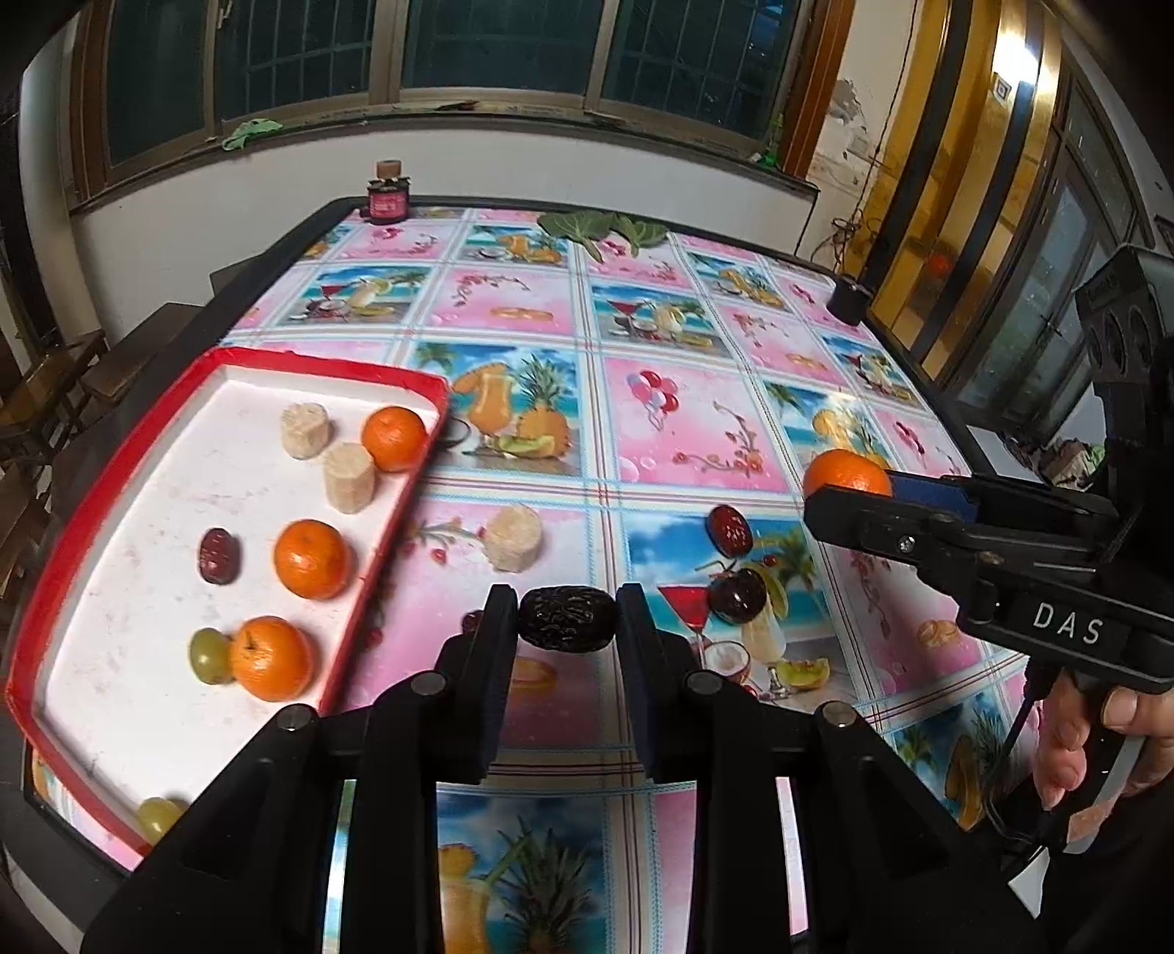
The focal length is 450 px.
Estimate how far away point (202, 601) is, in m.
0.168
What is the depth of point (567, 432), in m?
0.289
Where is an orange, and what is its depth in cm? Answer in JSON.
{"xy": [312, 555], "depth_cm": 17.0}
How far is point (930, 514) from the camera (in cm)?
9.8
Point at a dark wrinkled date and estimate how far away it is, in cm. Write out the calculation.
Location: (556, 617)
Edge pixels: (565, 651), (569, 586)
Size in the image = sqrt((569 - 565)**2 + (651 - 586)**2) = 65 px
Real size ~ 1.8 cm
Depth = focal length * real size / size in the image = 450 * 1.8 / 65 = 12.5 cm
